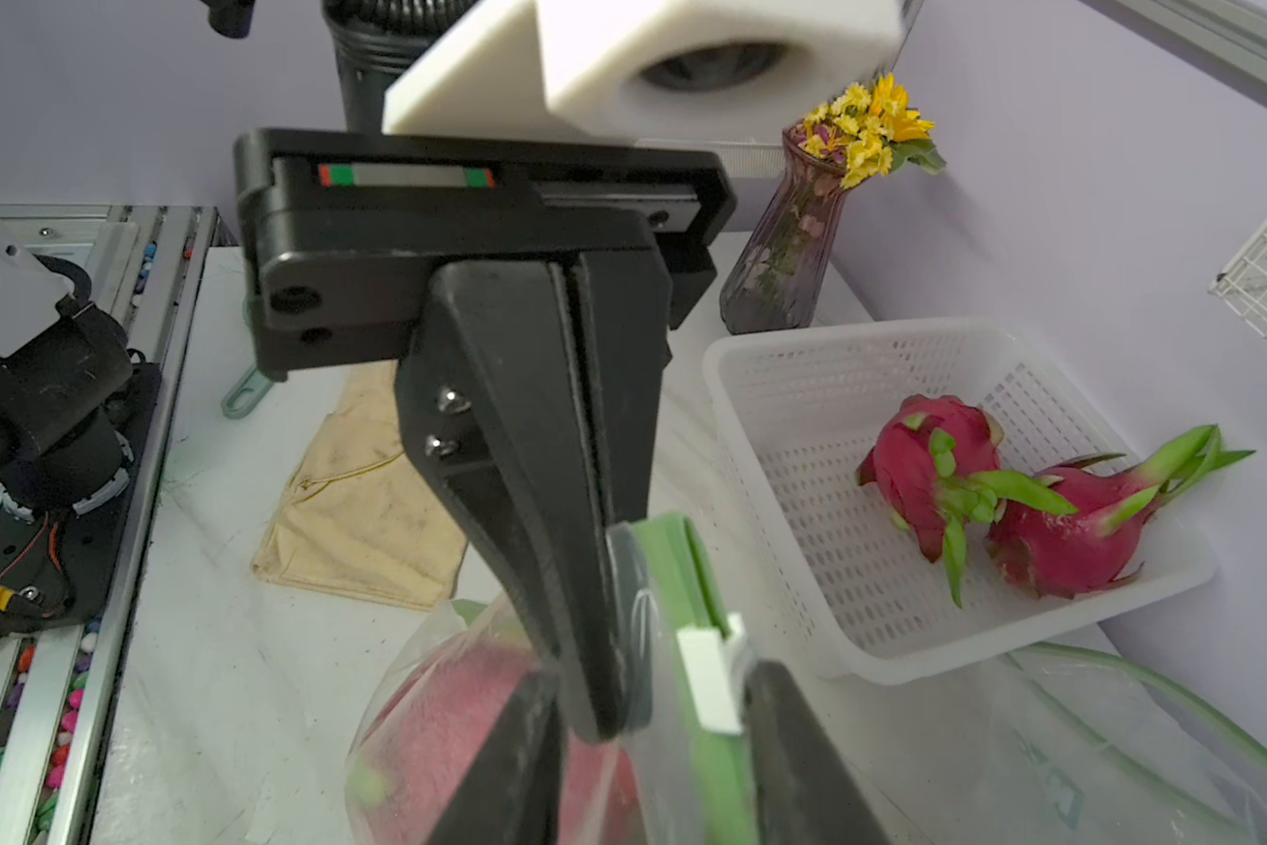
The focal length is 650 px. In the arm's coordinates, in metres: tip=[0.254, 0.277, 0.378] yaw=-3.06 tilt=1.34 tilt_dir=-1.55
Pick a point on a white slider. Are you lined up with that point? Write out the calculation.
White slider: pixel (707, 674)
Going straight down, the gripper lands at: (650, 705)
Gap right in the image ≈ 0.006 m
Gap up in the image ≈ 0.002 m
Image right, in the arm's axes = (cos(yaw), sin(yaw)) = (cos(-3.06), sin(-3.06)) = (-0.997, -0.082)
Image up, in the arm's axes = (-sin(yaw), cos(yaw)) = (0.082, -0.997)
Move = gap right × image right + gap up × image up = 0.006 × (-0.997, -0.082) + 0.002 × (0.082, -0.997) = (-0.006, -0.002) m
Goal = tip + move = (0.254, 0.277) + (-0.006, -0.002) = (0.248, 0.275) m
Length of the move = √((-0.006)² + (-0.002)²) = 0.006 m
Lined up (within 0.02 m)? 0.006 < 0.02, so yes
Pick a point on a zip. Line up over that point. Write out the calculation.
Zip: pixel (680, 568)
Going straight down, the gripper lands at: (650, 705)
Gap right in the image ≈ 0.003 m
Gap up in the image ≈ 0.016 m
Image right, in the arm's axes = (cos(yaw), sin(yaw)) = (cos(-3.06), sin(-3.06)) = (-0.997, -0.082)
Image up, in the arm's axes = (-sin(yaw), cos(yaw)) = (0.082, -0.997)
Move = gap right × image right + gap up × image up = 0.003 × (-0.997, -0.082) + 0.016 × (0.082, -0.997) = (-0.002, -0.016) m
Goal = tip + move = (0.254, 0.277) + (-0.002, -0.016) = (0.252, 0.261) m
Length of the move = √((-0.002)² + (-0.016)²) = 0.016 m
Lined up before moving (within 0.02 m)? 0.016 < 0.02, so yes
